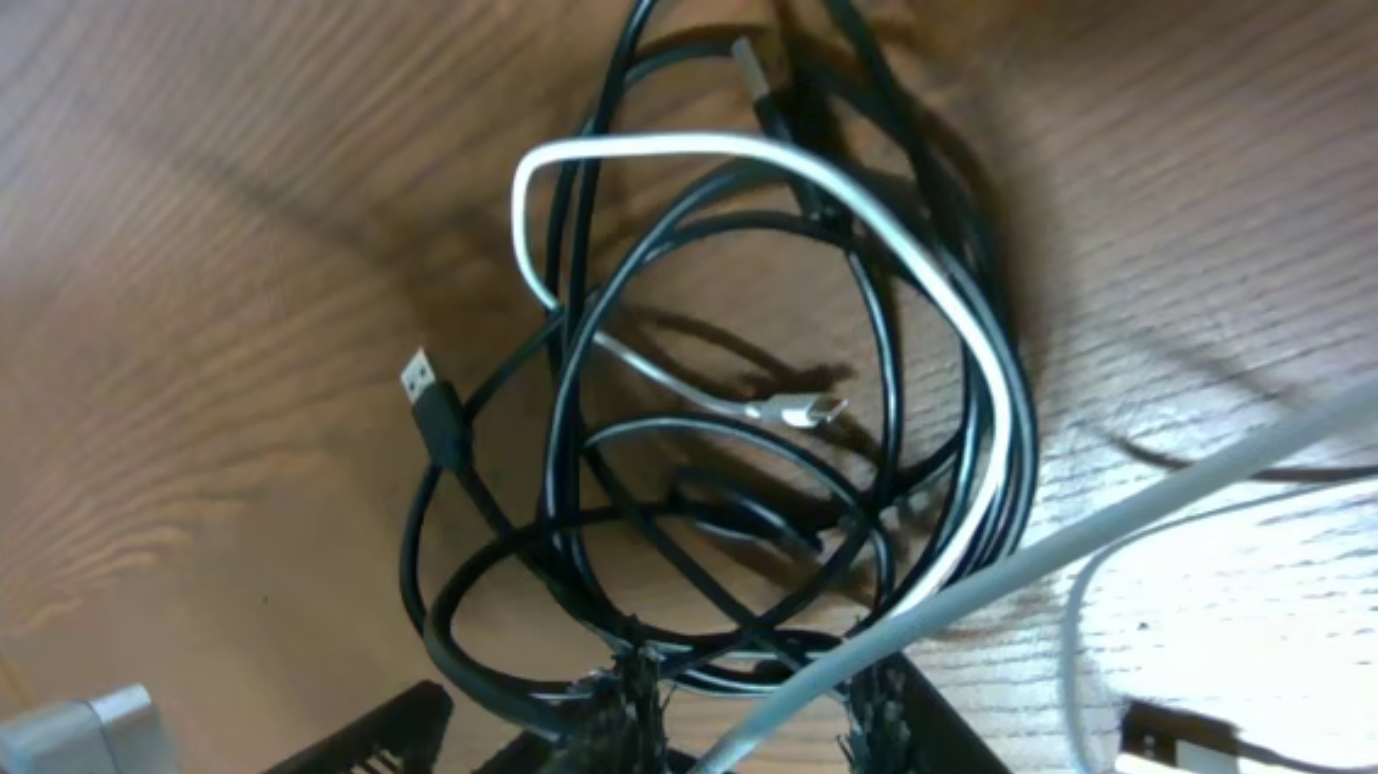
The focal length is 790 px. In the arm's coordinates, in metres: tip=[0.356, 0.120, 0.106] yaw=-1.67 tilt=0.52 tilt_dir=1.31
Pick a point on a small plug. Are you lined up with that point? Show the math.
Small plug: pixel (429, 390)
Going straight down, the gripper lands at: (962, 445)
Error right in the picture ≈ -0.177 m
Error up in the picture ≈ -0.013 m, ignoring height (the point only appears above the landing spot because of the viewpoint)
Picture right, in the arm's axes = (cos(yaw), sin(yaw)) = (cos(-1.67), sin(-1.67)) = (-0.099, -0.995)
Picture up, in the arm's axes = (-sin(yaw), cos(yaw)) = (0.995, -0.099)
Move = error right * picture right + error up * picture up = -0.177 * (-0.099, -0.995) + (-0.013) * (0.995, -0.099) = (0.005, 0.177) m
New position = tip + move = (0.356, 0.120) + (0.005, 0.177) = (0.361, 0.297) m
Distance to move = sqrt(0.005^2 + 0.177^2) = 0.177 m
Lined up (within 0.02 m)? 0.177 >= 0.02, so no
